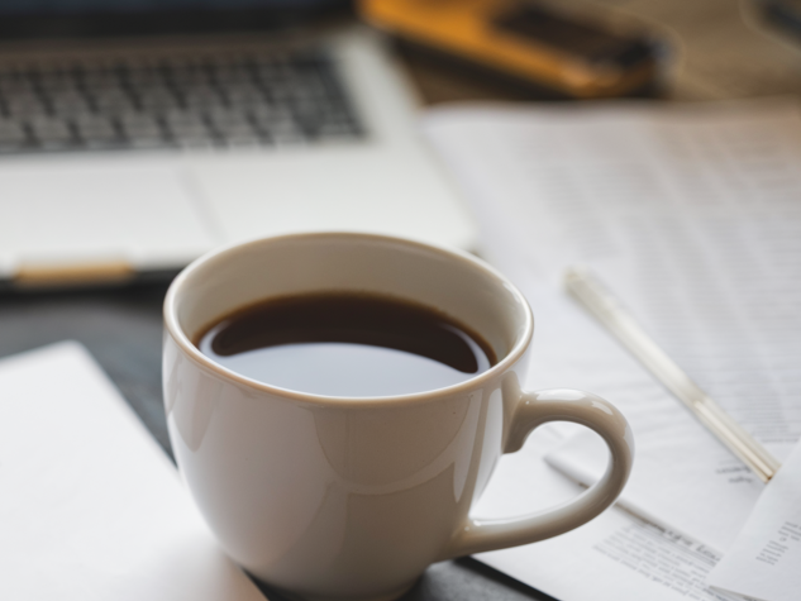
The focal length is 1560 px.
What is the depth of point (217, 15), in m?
0.687
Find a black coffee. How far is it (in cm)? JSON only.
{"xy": [347, 347], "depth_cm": 43.8}
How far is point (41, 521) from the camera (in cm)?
44.7
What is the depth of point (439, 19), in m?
0.731
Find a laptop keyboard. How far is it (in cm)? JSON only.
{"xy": [33, 105], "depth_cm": 64.7}
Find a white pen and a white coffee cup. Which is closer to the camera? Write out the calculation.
White pen: pixel (668, 371), depth: about 50.7 cm
White coffee cup: pixel (360, 452), depth: about 38.7 cm
Comparison: 38.7 < 50.7
Answer: white coffee cup
